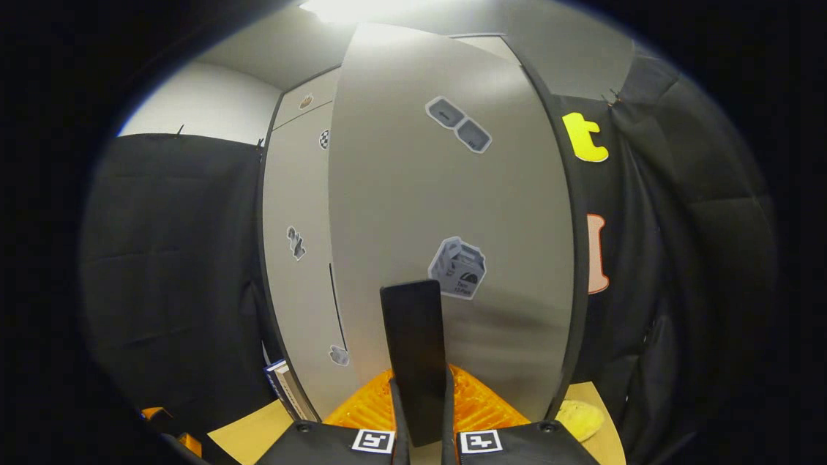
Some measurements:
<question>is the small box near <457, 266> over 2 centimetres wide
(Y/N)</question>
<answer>Y.</answer>
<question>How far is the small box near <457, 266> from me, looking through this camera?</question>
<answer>15.1 centimetres.</answer>
